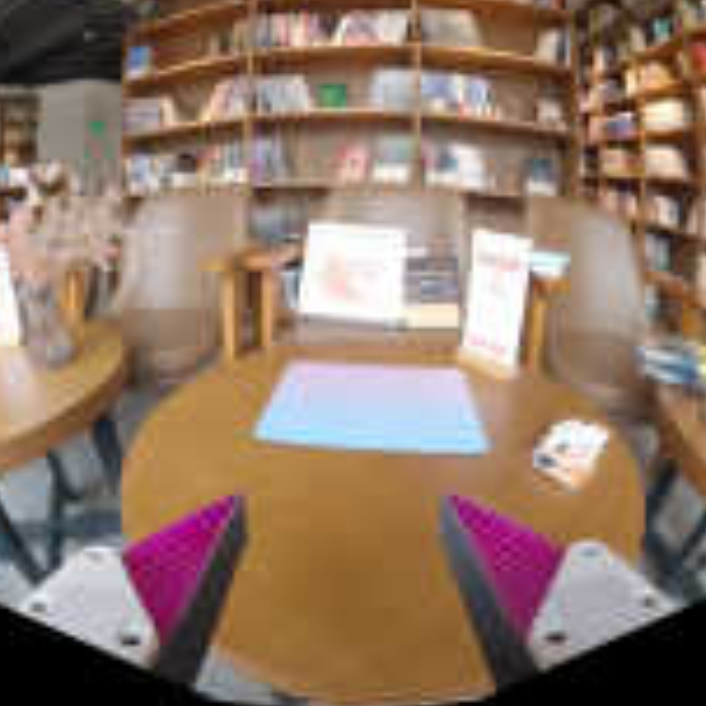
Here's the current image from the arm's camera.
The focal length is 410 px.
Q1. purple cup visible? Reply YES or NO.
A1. NO

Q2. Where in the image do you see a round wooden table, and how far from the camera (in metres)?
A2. [292, 525], 0.33 meters

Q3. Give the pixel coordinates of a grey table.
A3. The camera can't see the grey table from here.

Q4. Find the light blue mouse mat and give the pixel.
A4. [376, 409]

